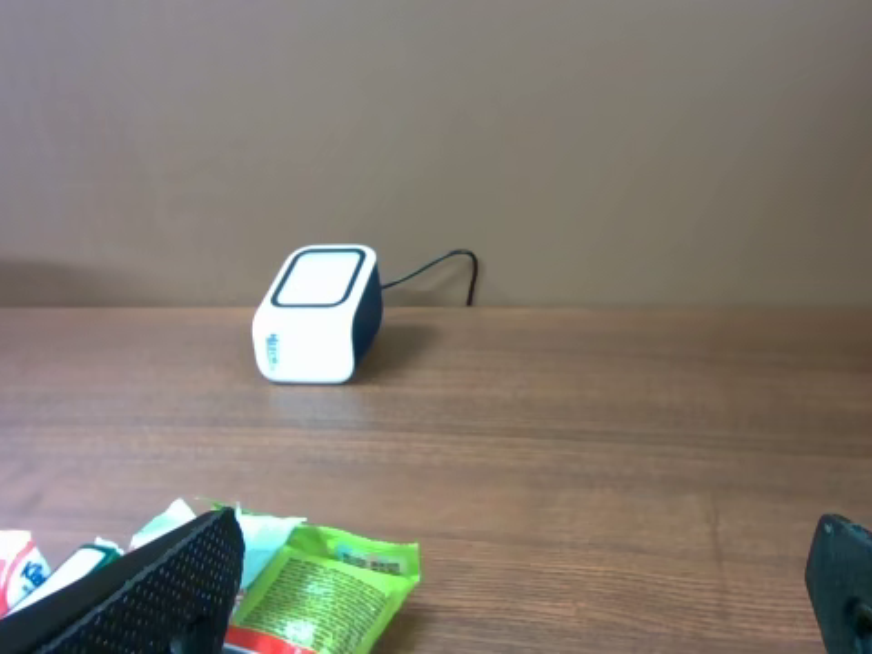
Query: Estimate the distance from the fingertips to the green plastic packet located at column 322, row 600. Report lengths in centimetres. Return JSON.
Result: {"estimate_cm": 20.8}
